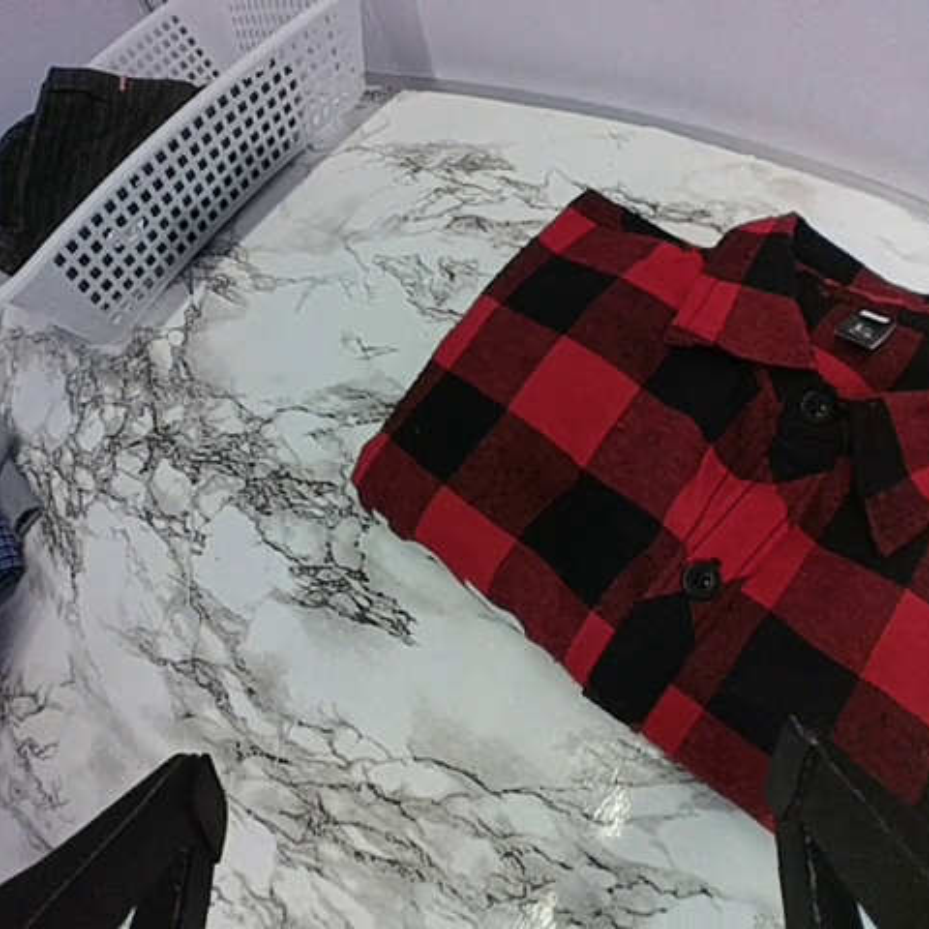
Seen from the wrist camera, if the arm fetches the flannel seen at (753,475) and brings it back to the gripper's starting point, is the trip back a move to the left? Yes
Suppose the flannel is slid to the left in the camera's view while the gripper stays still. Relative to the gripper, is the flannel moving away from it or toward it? Toward it
